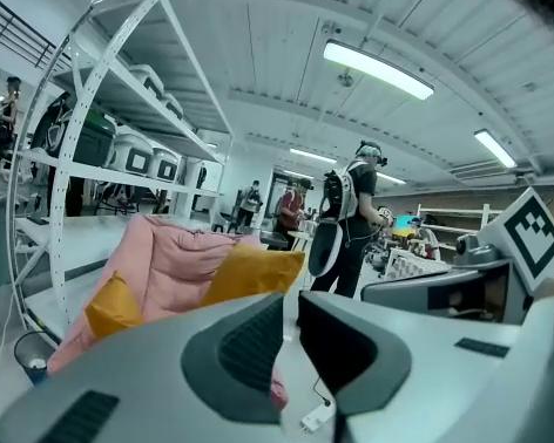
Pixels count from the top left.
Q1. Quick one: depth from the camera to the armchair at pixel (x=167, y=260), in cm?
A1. 69.7 cm.

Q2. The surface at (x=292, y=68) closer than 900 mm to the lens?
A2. Nope.

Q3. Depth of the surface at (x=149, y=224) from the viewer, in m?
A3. 0.718 m.

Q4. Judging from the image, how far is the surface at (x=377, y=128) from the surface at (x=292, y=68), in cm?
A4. 186.4 cm.

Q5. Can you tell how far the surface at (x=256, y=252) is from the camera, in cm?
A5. 56.6 cm.

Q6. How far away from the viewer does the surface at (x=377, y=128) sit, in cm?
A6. 265.1 cm.

